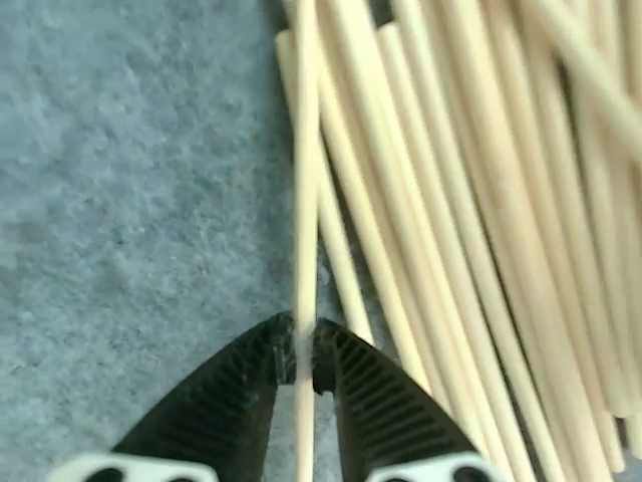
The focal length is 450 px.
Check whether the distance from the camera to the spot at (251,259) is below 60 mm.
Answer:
No
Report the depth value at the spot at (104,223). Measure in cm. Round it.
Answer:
Looks like 12 cm.
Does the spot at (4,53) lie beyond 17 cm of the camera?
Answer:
No
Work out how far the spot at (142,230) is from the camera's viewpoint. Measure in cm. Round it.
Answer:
Around 12 cm.
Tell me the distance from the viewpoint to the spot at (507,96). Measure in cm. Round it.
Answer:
About 11 cm from the camera.
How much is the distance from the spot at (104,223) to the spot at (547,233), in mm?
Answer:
Straight line: 114 mm.
